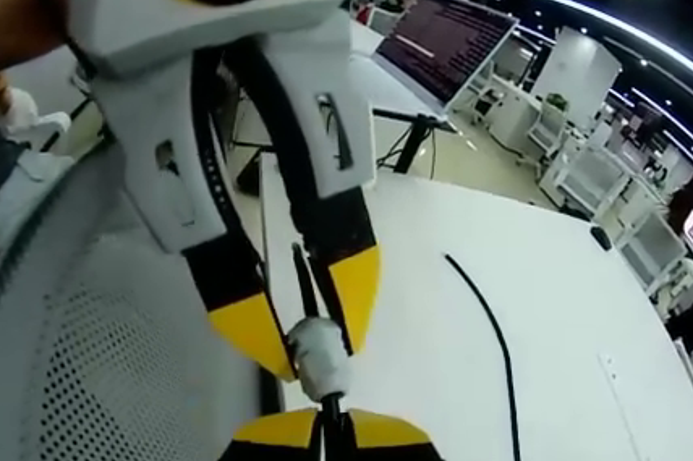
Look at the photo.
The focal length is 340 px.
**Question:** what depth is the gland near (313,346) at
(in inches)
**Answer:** 5 inches

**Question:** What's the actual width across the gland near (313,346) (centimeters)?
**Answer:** 2 centimeters

